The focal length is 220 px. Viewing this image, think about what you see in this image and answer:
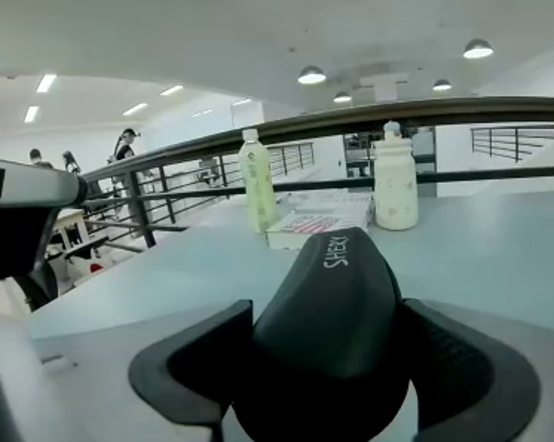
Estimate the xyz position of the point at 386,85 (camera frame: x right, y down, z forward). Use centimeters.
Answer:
(293.3, -376.4, 499.5)

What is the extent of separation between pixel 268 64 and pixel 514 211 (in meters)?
5.494

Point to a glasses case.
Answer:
(328, 346)

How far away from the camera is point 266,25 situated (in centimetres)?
342.6

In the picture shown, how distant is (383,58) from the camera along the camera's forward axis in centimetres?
454.6

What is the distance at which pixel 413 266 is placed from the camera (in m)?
0.268

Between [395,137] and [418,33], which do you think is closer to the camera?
[395,137]

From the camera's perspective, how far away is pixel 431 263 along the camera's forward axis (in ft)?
0.862

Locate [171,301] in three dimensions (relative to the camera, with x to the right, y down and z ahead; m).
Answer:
(-0.154, 0.118, 0.320)

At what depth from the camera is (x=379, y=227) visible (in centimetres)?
40.0

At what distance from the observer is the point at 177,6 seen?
2.419 m

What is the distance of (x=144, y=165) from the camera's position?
117.0 centimetres

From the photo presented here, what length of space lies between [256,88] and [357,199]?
5049 mm

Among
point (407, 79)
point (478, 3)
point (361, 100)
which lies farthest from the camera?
point (361, 100)

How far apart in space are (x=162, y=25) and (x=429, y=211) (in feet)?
13.107

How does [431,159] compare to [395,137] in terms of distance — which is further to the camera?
[431,159]

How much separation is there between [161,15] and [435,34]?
17.685ft

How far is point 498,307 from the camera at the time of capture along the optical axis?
0.156m
